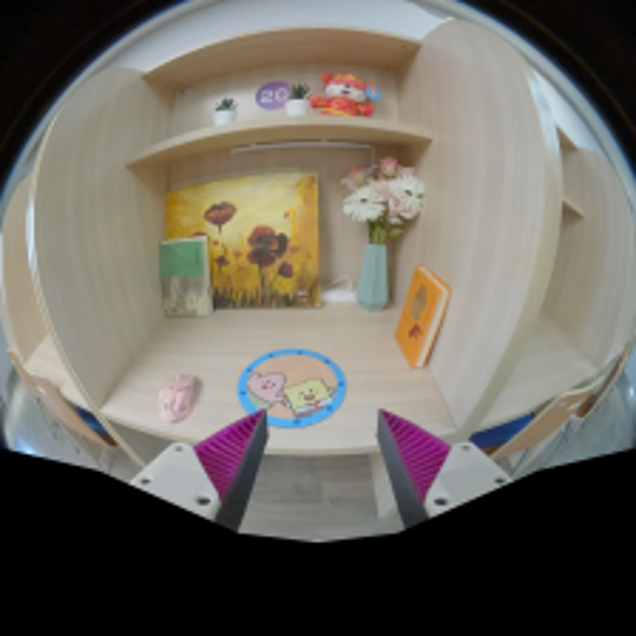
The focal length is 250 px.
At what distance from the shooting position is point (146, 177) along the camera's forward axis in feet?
1.622

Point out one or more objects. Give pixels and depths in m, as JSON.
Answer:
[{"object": "desk", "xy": [129, 418], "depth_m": 0.359}]

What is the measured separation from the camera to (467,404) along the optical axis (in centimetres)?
34.9

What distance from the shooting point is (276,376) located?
50.1 centimetres

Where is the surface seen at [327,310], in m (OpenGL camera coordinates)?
(0.028, 0.019, -0.736)

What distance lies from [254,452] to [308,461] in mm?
1138

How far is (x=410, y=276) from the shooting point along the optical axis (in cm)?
62.7

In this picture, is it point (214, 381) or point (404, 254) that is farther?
point (404, 254)

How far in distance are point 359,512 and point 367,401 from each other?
2.593 ft

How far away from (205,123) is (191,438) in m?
0.867

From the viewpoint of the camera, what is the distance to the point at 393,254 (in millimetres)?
749

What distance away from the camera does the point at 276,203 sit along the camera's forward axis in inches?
25.19

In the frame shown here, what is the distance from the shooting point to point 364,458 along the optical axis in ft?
3.499

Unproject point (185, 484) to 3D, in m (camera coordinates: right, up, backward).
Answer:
(-0.050, -0.063, -0.066)

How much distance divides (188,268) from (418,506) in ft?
2.493

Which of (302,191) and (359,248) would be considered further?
(359,248)

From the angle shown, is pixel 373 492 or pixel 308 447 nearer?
pixel 308 447

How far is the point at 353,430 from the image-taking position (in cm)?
38.9
